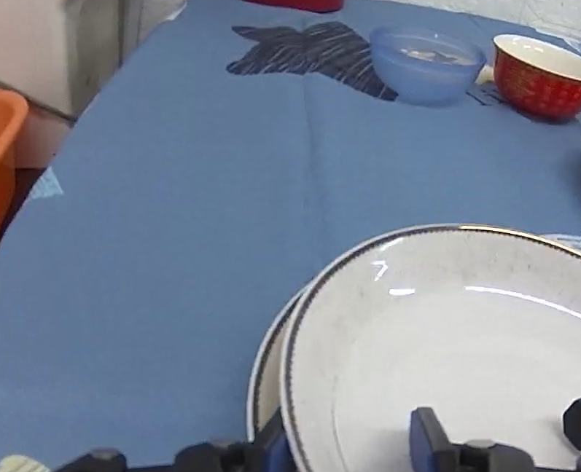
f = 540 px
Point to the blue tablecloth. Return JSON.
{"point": [213, 212]}
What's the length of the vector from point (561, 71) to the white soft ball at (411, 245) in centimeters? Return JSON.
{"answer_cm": null}
